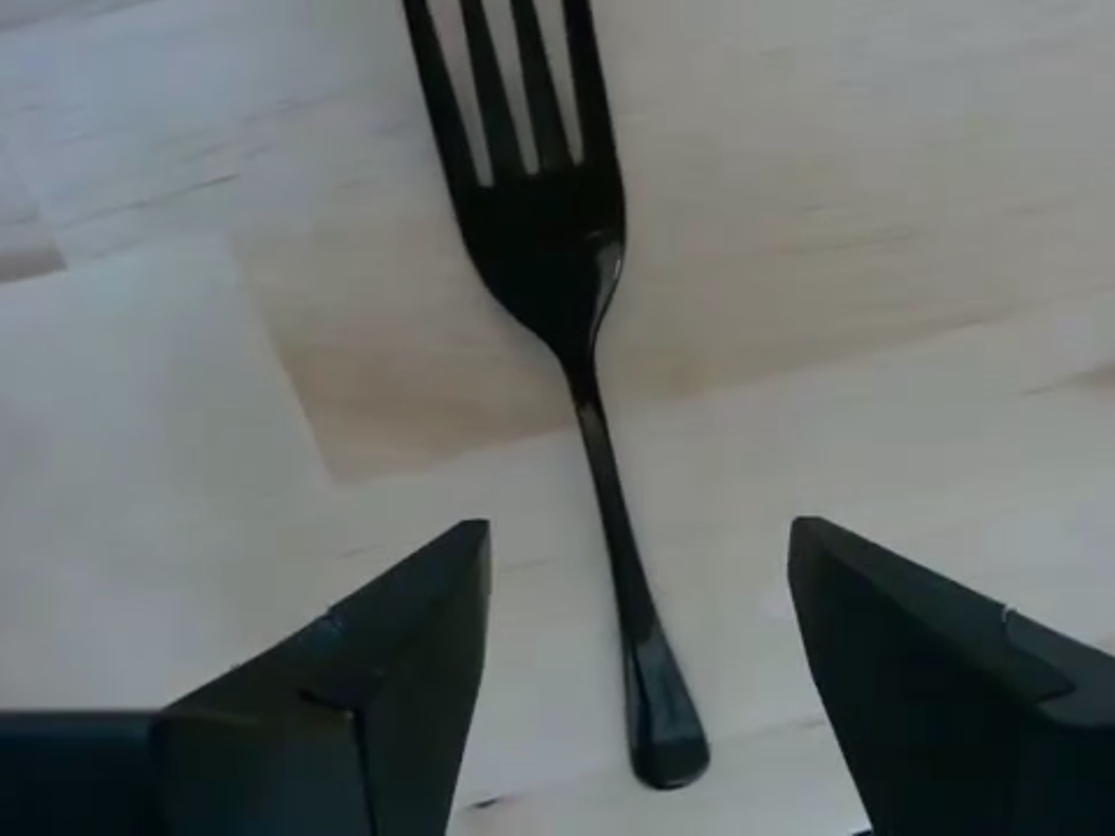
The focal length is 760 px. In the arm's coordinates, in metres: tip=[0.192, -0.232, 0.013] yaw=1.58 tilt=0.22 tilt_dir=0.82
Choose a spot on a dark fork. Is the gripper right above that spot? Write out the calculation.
Dark fork: at (540, 219)
Going straight down, the gripper lands at: (612, 461)
Error right in the image ≈ -0.012 m
Error up in the image ≈ 0.043 m
Image right, in the arm's axes = (cos(yaw), sin(yaw)) = (cos(1.58), sin(1.58)) = (-0.009, 1.000)
Image up, in the arm's axes = (-sin(yaw), cos(yaw)) = (-1.000, -0.009)
Move = error right * image right + error up * image up = -0.012 * (-0.009, 1.000) + 0.043 * (-1.000, -0.009) = (-0.043, -0.012) m
Target = tip + move = (0.192, -0.232) + (-0.043, -0.012) = (0.149, -0.244) m
Length of the move = sqrt((-0.043)^2 + (-0.012)^2) = 0.045 m
Lined up (within 0.02 m)? 0.045 >= 0.02, so no
